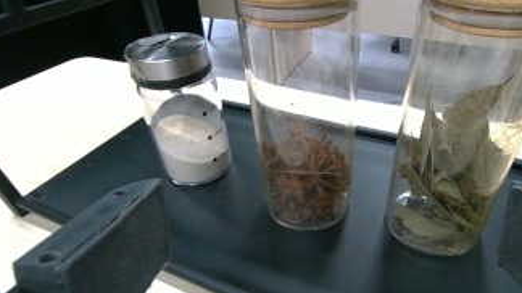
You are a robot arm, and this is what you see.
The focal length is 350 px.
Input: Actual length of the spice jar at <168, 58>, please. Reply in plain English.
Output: The longest visible dimension of the spice jar at <168, 58> is 11.6 cm.
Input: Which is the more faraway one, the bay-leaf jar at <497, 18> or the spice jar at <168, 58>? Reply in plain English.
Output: Of the bay-leaf jar at <497, 18> and the spice jar at <168, 58>, the more remote from the camera is the spice jar.
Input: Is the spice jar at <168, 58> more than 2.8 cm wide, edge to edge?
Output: Yep
